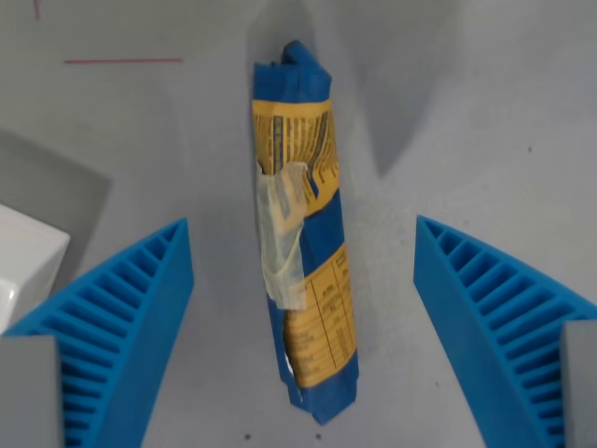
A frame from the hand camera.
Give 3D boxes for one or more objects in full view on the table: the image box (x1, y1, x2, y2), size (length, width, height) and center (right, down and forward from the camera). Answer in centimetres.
1. blue and yellow wrapper: [253, 41, 359, 425]; [15.1, 3.3, 3.6]; [0.4, 0.8, 22.9] cm

